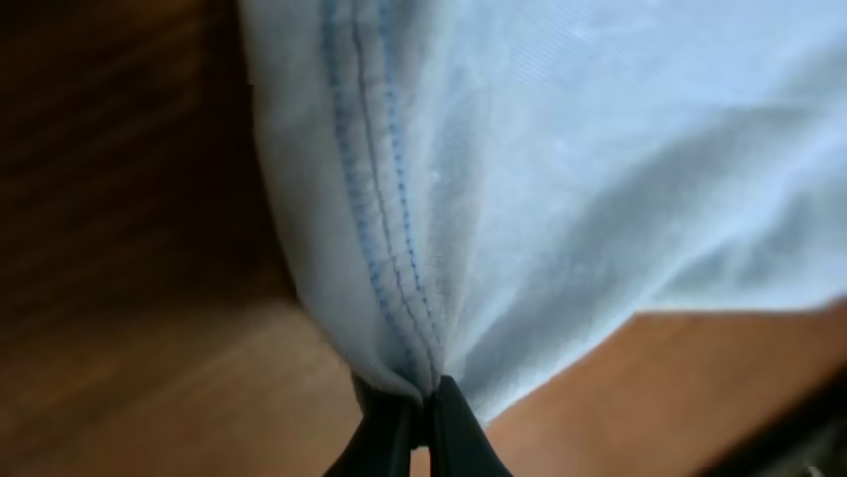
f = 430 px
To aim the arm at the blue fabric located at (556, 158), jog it 34 millimetres to the right and 43 millimetres up.
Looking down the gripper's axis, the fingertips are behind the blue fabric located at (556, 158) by 35 millimetres.
